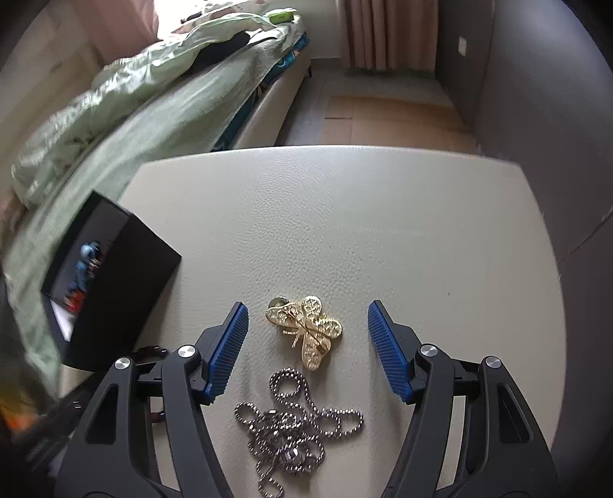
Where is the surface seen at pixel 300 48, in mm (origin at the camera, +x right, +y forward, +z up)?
(-30, 894, 1013)

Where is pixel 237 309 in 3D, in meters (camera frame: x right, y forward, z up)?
(-0.033, 0.108, -0.031)

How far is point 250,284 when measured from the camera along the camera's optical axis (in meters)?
0.14

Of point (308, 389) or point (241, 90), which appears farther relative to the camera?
point (241, 90)

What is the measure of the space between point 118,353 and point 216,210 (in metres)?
0.14

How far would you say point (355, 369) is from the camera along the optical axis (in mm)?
109

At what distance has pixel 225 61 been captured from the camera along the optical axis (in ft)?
1.50

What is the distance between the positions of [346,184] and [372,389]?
13.8 cm

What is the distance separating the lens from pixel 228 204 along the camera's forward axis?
0.18 metres

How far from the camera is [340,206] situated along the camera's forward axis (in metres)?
0.16

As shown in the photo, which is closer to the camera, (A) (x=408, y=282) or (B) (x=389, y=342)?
(B) (x=389, y=342)

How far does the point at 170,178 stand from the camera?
0.706 ft

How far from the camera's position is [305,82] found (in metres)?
1.21

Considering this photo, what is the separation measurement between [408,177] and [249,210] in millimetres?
123

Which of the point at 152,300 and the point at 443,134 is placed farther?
the point at 443,134

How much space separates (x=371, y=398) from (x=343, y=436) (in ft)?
0.09

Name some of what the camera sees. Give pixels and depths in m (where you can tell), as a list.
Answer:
- box (111,284): 0.106 m
- gold butterfly brooch (307,331): 0.119 m
- dark wall (536,96)
- beige table (345,215): 0.156 m
- silver ball chain (295,429)

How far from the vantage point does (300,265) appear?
145 millimetres
